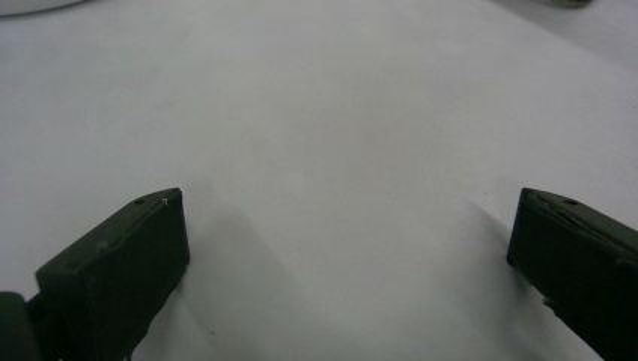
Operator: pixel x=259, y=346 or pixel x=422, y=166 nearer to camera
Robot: Pixel x=259, y=346 is nearer the lens.
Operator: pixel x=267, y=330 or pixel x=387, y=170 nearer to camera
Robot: Pixel x=267, y=330 is nearer the lens.
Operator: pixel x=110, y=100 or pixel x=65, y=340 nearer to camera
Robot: Pixel x=65, y=340 is nearer the lens.
